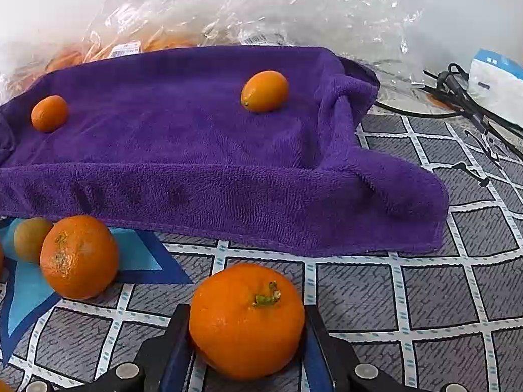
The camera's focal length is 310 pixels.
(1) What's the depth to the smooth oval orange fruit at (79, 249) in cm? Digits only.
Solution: 12.2
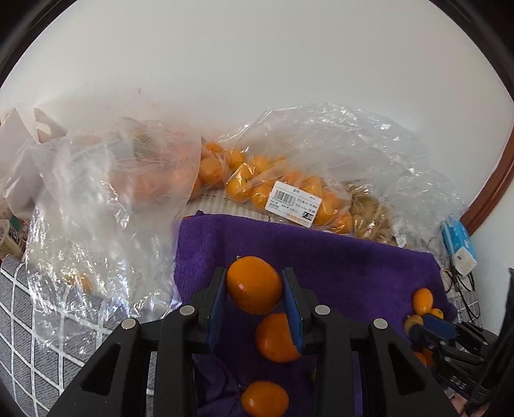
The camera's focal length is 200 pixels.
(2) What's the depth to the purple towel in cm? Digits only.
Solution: 19.6
